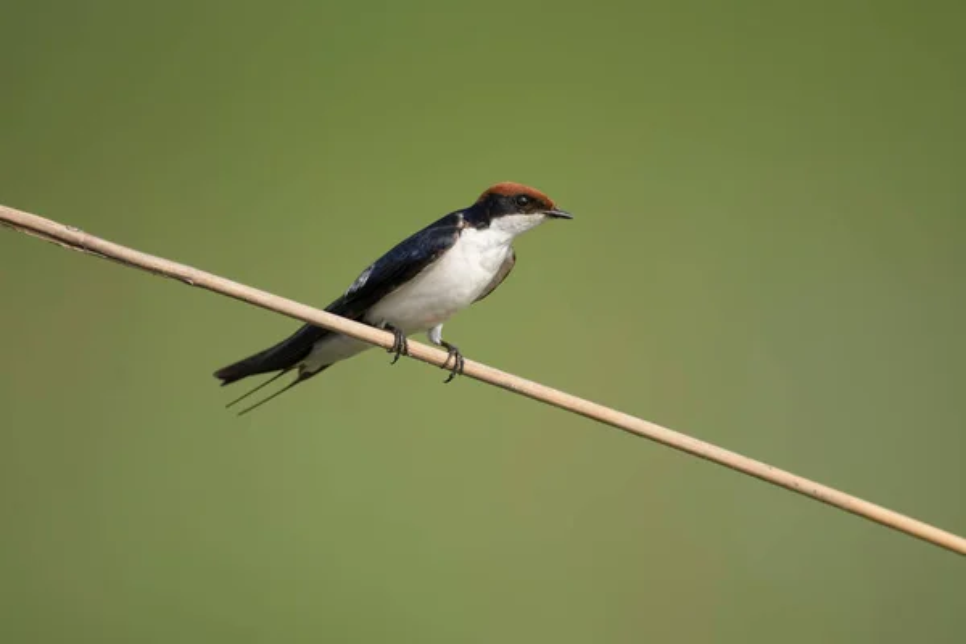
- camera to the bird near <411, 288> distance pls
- ~509mm
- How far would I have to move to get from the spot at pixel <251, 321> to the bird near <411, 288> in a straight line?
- ~167mm
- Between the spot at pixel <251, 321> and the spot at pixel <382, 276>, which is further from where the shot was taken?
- the spot at pixel <251, 321>
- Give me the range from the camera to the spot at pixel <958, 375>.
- ~699mm
